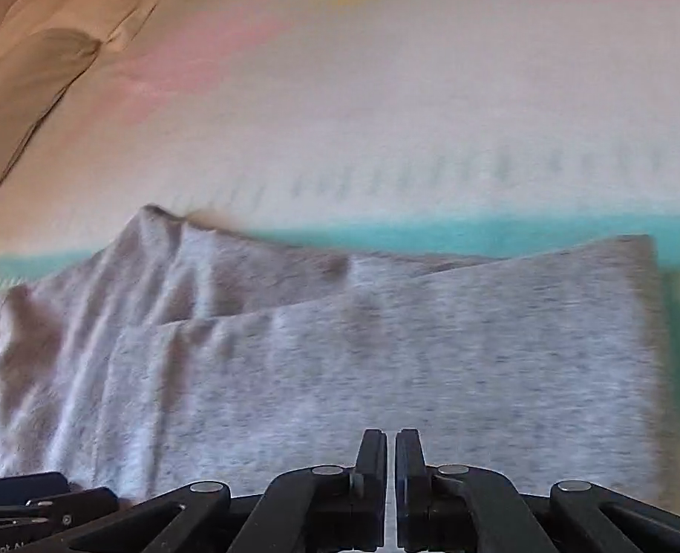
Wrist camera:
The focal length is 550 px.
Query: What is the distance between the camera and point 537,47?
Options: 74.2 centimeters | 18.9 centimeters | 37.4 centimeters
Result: 37.4 centimeters
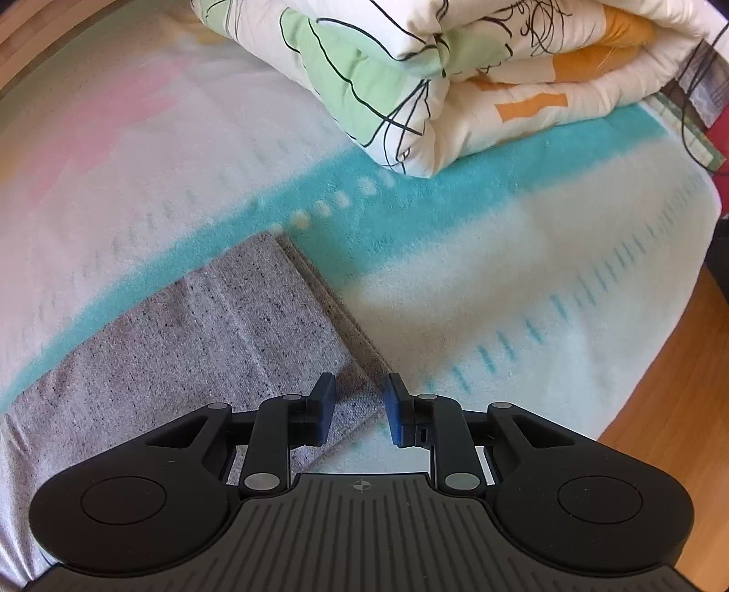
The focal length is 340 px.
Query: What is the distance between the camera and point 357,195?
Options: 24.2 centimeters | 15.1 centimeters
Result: 24.2 centimeters
